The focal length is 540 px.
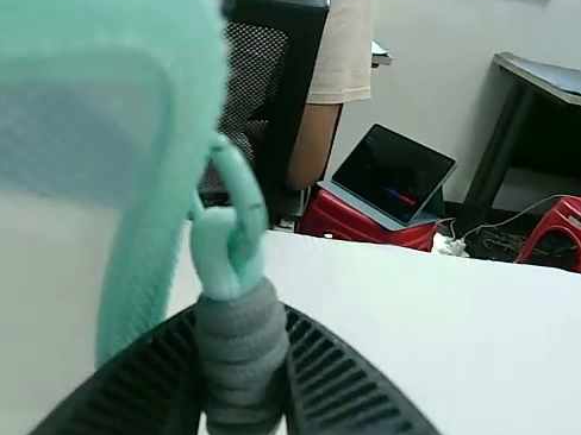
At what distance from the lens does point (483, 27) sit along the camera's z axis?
210.4 cm

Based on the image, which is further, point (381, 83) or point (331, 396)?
point (381, 83)

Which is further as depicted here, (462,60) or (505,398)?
(462,60)

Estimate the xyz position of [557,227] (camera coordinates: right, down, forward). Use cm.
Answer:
(81.7, 3.2, 167.2)

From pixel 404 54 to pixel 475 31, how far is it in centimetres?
27.7

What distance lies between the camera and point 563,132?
2.079m

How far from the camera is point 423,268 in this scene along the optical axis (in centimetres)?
42.6

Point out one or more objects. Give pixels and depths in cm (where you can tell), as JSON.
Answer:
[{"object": "tablet", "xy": [389, 176], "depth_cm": 131.9}, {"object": "pouch", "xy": [38, 181]}, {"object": "black chair", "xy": [267, 75]}]

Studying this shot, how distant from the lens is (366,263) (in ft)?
1.366

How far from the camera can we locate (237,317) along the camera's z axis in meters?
0.106

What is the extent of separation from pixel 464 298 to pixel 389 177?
939 millimetres

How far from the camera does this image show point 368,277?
399mm

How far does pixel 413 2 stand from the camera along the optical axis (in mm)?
2067

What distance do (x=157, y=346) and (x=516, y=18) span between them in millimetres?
2314

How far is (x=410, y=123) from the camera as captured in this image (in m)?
2.264

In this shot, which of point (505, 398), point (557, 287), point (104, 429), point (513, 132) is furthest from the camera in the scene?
point (513, 132)

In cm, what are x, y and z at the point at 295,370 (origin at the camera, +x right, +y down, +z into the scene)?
(0.1, 3.0, 10.4)

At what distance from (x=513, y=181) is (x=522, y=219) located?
7.43 inches
